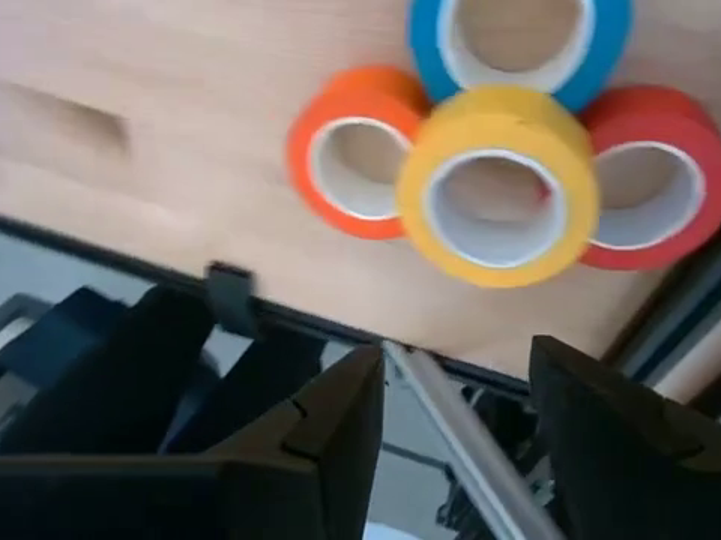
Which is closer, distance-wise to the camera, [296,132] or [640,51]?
[640,51]

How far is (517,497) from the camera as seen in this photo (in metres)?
0.226

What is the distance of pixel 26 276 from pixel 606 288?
215.9cm

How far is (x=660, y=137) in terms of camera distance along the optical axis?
138mm

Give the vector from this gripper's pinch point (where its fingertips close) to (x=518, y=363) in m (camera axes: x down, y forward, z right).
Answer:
(0.032, 0.152, 0.066)

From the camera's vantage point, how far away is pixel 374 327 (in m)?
0.275

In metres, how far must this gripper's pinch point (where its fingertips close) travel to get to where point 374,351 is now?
0.022

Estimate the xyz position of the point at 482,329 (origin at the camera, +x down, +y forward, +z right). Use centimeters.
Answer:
(3.1, 25.0, 6.4)

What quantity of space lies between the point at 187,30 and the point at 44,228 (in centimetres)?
17.3

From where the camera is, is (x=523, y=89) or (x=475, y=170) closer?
(x=523, y=89)

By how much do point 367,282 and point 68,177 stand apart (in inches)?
6.38

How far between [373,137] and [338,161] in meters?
0.017

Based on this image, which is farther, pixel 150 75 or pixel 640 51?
pixel 150 75

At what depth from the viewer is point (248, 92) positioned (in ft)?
0.654

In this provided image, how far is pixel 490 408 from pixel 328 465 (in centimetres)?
23.7

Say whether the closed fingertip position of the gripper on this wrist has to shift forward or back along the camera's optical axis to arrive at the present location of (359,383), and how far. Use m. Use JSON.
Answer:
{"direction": "back", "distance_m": 0.026}

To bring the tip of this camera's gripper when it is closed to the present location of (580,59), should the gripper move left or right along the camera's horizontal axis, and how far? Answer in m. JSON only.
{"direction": "right", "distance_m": 0.040}

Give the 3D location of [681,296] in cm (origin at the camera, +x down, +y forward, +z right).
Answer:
(1.1, 18.2, 12.8)

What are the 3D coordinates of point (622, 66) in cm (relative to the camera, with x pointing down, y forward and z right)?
(-6.6, 15.0, 8.5)

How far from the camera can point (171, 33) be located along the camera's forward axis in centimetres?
19.3

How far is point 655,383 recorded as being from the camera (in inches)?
8.40

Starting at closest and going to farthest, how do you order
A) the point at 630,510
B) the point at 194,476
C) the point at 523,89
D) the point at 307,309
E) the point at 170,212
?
the point at 194,476
the point at 630,510
the point at 523,89
the point at 170,212
the point at 307,309

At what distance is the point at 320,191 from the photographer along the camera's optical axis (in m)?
0.190

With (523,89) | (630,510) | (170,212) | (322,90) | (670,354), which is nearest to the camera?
(630,510)

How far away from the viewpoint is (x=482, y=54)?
162 millimetres

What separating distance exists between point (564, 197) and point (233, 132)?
0.471 ft

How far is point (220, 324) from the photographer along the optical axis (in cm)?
30.2
